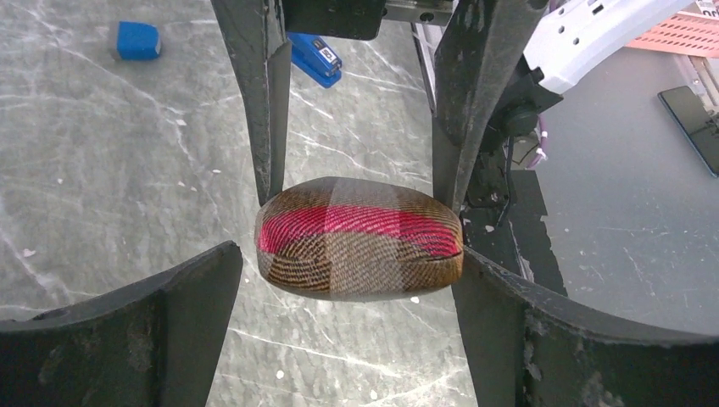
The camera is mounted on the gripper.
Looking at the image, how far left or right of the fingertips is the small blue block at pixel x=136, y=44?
Just about 25.9 centimeters left.

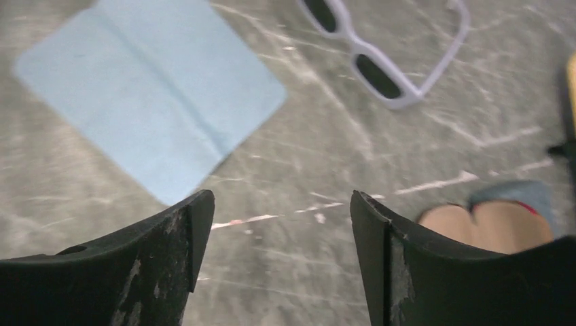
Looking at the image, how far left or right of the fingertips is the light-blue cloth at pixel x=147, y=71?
Just about 10.2 centimeters left.

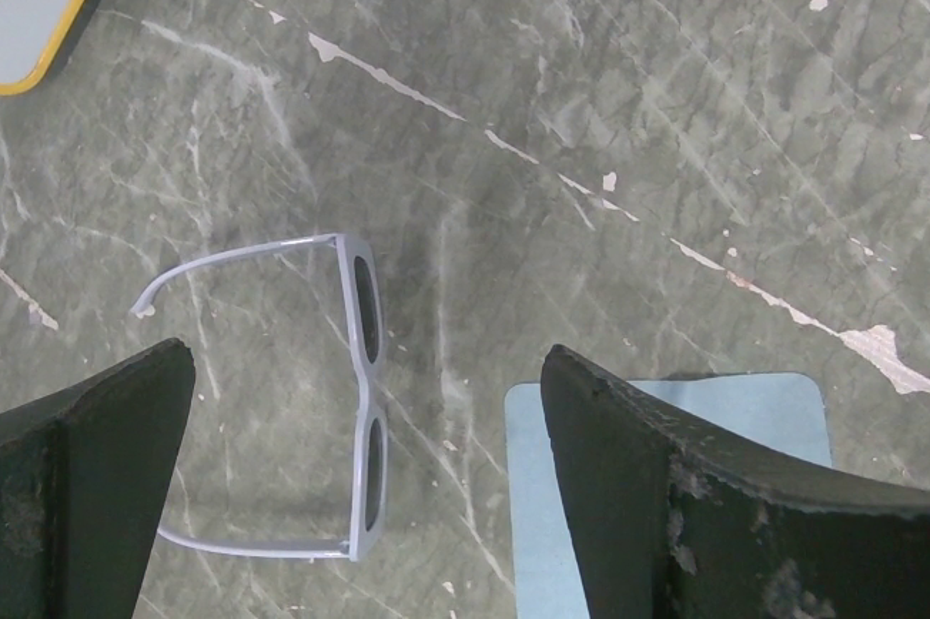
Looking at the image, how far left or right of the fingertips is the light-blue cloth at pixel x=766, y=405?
Just about 16.5 centimeters right.

